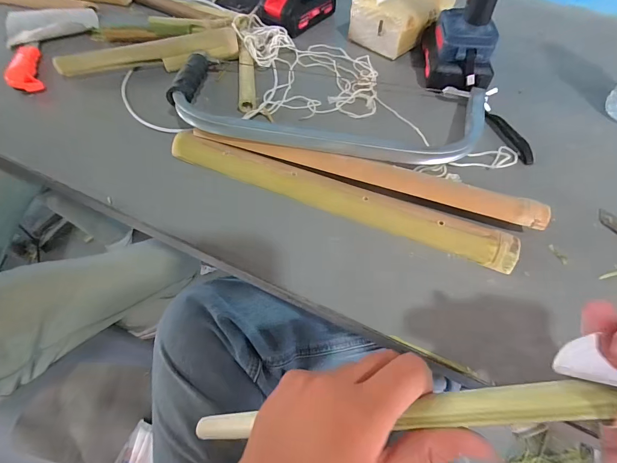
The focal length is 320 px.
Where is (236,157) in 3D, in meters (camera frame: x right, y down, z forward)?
(-0.072, -0.075, 0.327)

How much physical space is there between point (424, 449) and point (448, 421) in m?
0.020

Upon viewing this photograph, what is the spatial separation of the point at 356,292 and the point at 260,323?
16.7 centimetres

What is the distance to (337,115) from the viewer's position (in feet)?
1.265

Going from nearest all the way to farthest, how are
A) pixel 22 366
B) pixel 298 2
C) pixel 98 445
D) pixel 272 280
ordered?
pixel 272 280
pixel 298 2
pixel 22 366
pixel 98 445

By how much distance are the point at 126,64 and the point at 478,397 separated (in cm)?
51.7

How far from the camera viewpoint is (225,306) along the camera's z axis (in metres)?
0.383

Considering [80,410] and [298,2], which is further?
[80,410]

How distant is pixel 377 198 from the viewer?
0.976ft

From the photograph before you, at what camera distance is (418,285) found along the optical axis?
0.265 meters

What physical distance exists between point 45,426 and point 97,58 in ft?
3.325

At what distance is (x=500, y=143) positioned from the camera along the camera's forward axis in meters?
0.363

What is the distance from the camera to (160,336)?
1.237 ft

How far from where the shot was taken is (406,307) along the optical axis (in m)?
0.257

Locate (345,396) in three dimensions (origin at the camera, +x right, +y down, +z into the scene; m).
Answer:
(0.019, 0.087, 0.171)

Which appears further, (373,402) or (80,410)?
(80,410)

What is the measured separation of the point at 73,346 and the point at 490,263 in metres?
0.710

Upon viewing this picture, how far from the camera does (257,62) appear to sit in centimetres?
42.8

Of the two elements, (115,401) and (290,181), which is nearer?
(290,181)

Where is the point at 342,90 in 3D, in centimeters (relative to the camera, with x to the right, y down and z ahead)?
(4.3, -17.9, 41.0)

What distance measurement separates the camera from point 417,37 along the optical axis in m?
0.445

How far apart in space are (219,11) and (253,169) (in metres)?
0.327

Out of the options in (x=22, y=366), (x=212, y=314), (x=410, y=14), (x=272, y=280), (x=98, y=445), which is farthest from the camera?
(x=98, y=445)
